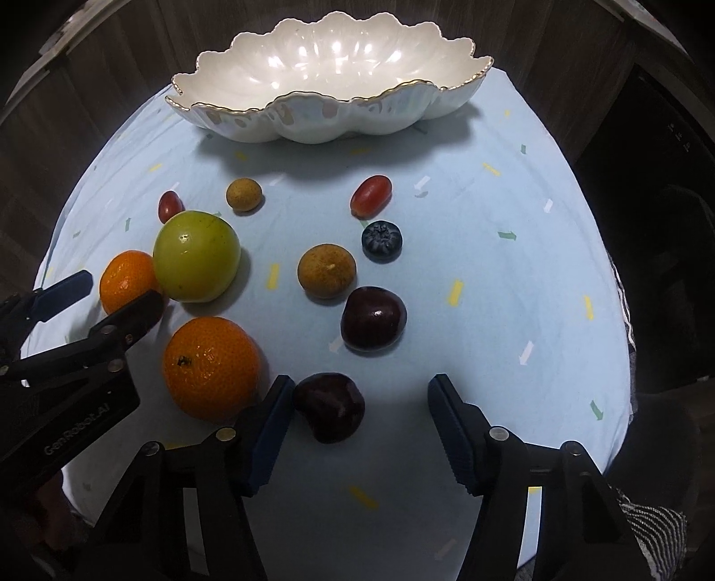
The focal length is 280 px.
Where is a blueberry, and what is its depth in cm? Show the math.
Location: (380, 237)
Edges: (361, 241), (402, 241)
Size in the image = 402 − 361 = 41 px
Physical size ≈ 2.1 cm
Distance = focal length × physical size / size in the image = 280 × 2.1 / 41 = 14.3 cm
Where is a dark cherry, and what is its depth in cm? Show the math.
Location: (329, 400)
Edges: (311, 375), (351, 435)
Size in the image = √((351 − 311)² + (435 − 375)²) = 72 px
Physical size ≈ 2.9 cm
Distance = focal length × physical size / size in the image = 280 × 2.9 / 72 = 11.3 cm
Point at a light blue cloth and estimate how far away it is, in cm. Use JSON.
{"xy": [376, 505], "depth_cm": 10.3}
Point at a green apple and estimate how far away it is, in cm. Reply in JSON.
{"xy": [197, 249], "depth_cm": 10.7}
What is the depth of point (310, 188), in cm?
16.7
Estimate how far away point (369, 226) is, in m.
0.143
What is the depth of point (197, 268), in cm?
11.0
